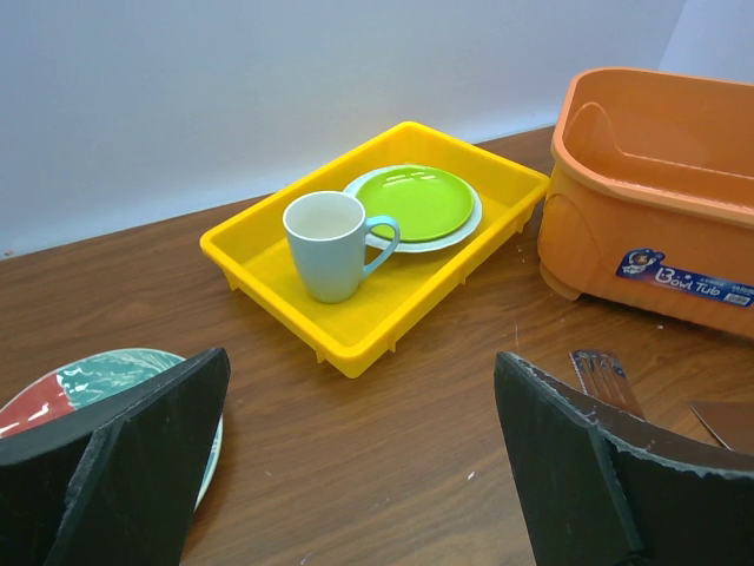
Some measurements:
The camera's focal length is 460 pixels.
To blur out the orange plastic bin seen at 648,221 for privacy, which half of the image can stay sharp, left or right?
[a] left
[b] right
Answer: [a] left
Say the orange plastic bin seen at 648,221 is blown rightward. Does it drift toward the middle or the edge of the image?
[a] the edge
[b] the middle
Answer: [a] the edge
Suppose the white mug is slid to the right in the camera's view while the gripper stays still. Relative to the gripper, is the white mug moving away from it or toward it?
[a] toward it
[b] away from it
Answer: [a] toward it
